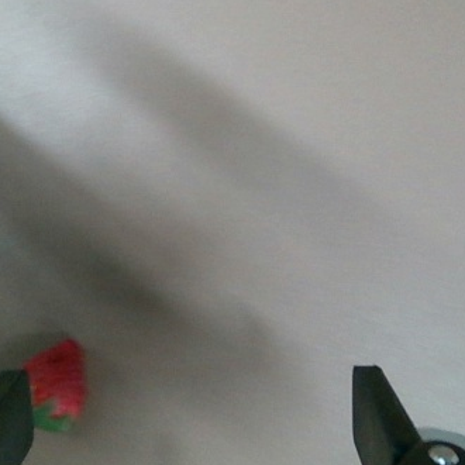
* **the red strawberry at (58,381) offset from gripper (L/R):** left: 6.0 centimeters
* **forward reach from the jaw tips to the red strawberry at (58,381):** 6.1 centimeters
